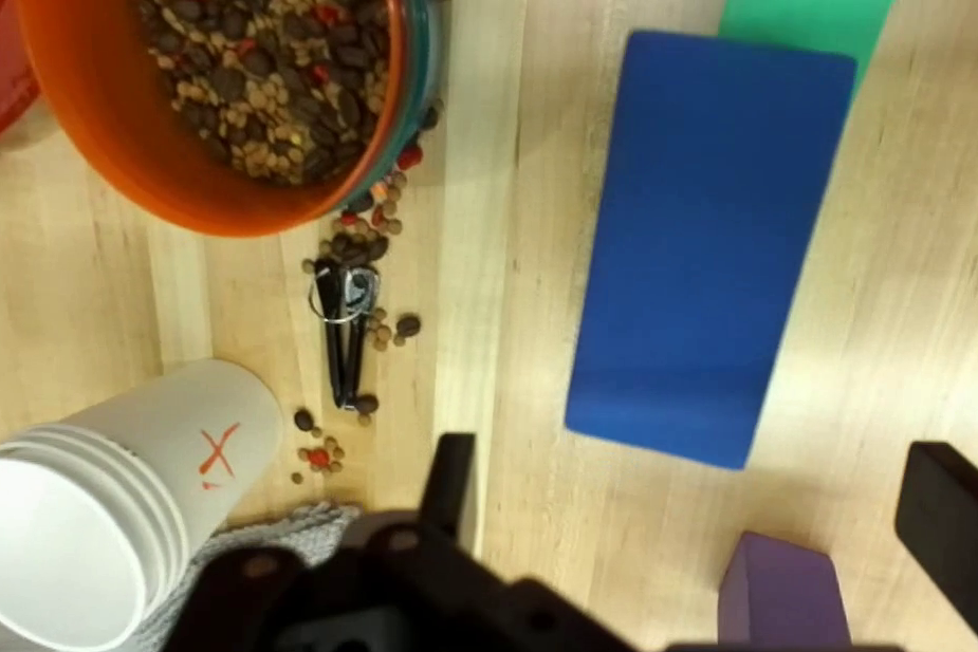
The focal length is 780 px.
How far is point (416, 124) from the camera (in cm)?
24.9
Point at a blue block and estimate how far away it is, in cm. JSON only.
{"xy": [730, 109], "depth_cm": 12.3}
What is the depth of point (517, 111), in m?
0.28
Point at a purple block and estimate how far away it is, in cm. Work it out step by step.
Position in the image: (781, 606)
Endpoints: (721, 587), (839, 595)
Size in pixels = sqrt((839 - 721)^2 + (595 - 587)^2) = 118 px
True size: about 4.6 cm
Distance = focal length * true size / size in pixels = 780 * 4.6 / 118 = 30.4 cm
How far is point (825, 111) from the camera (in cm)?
12.0
